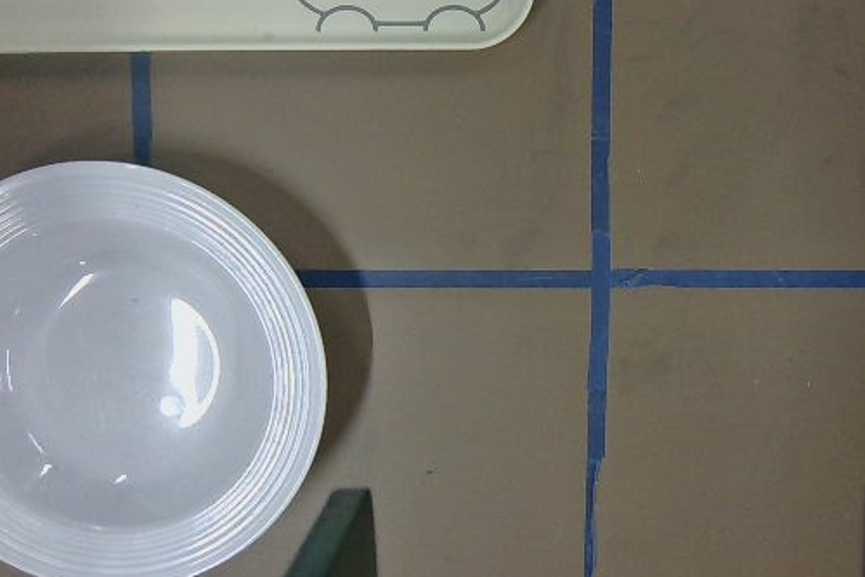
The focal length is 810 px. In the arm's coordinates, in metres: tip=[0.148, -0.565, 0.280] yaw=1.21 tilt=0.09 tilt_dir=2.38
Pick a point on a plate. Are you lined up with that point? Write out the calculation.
Plate: pixel (163, 380)
Where the gripper would land: (561, 301)
Error right in the image ≈ -0.215 m
Error up in the image ≈ -0.035 m
Image right, in the arm's axes = (cos(yaw), sin(yaw)) = (cos(1.21), sin(1.21)) = (0.353, 0.936)
Image up, in the arm's axes = (-sin(yaw), cos(yaw)) = (-0.936, 0.353)
Move = error right × image right + error up × image up = -0.215 × (0.353, 0.936) + (-0.035) × (-0.936, 0.353) = (-0.043, -0.214) m
New position = tip + move = (0.148, -0.565) + (-0.043, -0.214) = (0.105, -0.779) m
Distance to move = √((-0.043)² + (-0.214)²) = 0.218 m
Lined up (within 0.02 m)? 0.218 ≥ 0.02, so no
